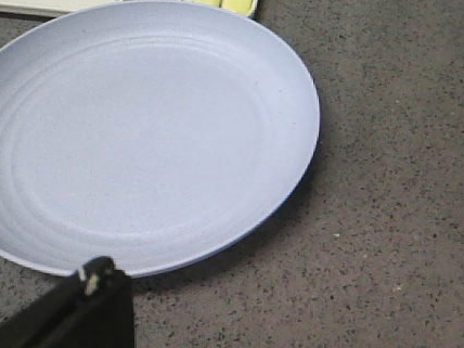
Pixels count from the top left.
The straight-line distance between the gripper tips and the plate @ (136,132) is 10.6 in.
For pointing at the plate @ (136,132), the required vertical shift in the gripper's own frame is down.
